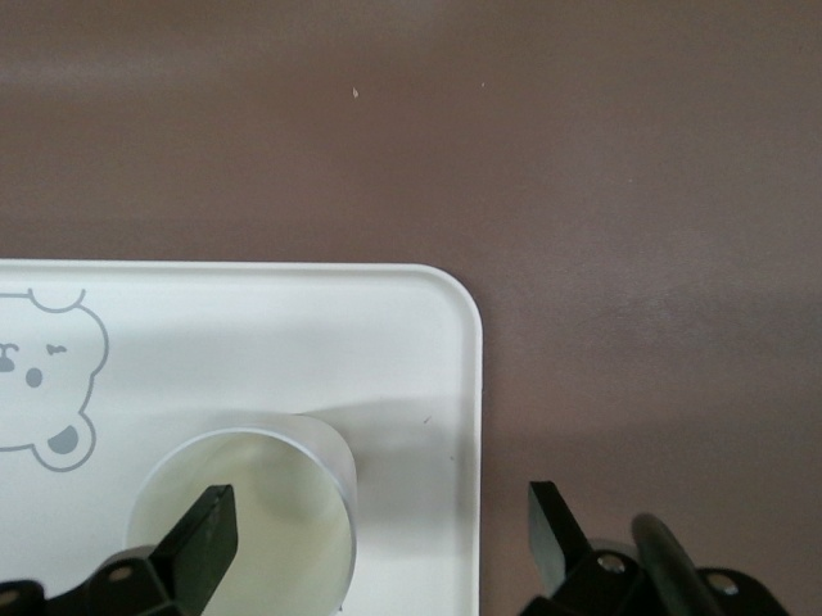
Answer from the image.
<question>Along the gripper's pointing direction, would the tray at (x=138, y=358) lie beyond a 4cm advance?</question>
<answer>Yes</answer>
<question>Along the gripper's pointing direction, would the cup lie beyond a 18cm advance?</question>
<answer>No</answer>
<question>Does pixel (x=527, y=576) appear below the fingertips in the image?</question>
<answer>Yes</answer>
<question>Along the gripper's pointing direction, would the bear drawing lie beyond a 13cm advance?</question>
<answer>No</answer>
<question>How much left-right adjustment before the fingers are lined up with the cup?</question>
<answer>Left by 4.9cm</answer>
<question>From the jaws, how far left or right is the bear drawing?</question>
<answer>Left by 16.8cm</answer>
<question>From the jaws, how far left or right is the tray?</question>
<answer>Left by 12.5cm</answer>
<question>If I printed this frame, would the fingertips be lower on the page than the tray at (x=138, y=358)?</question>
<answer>Yes</answer>
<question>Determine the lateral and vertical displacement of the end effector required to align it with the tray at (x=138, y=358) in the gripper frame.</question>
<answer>Left by 12.5cm, up by 2.6cm</answer>
